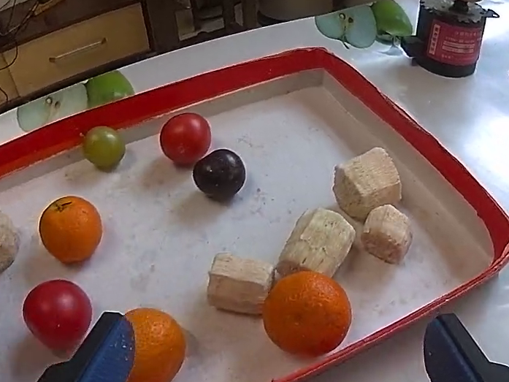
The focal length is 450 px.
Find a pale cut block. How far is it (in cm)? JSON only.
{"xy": [368, 178], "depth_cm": 22.6}
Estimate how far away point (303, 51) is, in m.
0.315
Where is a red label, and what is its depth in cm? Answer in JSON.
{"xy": [449, 43], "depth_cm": 32.7}
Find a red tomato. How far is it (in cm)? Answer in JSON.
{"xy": [185, 139], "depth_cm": 26.2}
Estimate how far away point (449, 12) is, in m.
0.316
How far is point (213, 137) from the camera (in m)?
0.295
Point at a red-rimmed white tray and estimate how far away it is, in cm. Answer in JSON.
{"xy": [295, 112], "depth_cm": 31.0}
